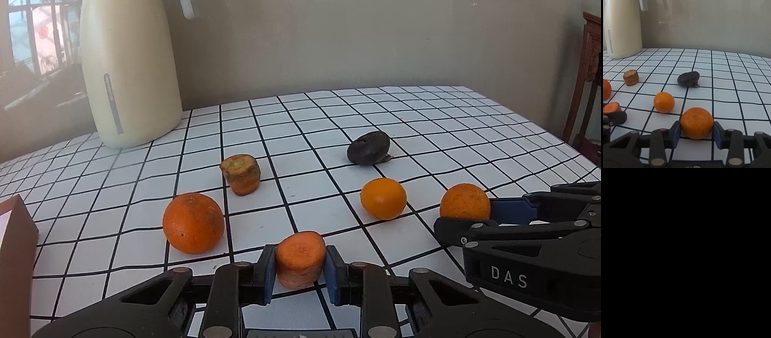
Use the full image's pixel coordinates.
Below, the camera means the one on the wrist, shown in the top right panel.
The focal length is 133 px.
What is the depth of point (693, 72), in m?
0.244
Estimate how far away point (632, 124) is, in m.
0.170
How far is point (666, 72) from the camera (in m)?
0.297
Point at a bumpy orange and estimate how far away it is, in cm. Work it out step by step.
Position in the image: (697, 122)
Edge pixels: (680, 123), (713, 123)
Size in pixels = 713 − 680 = 33 px
True size ≈ 3.5 cm
Depth = focal length × true size / size in pixels = 133 × 3.5 / 33 = 14.1 cm
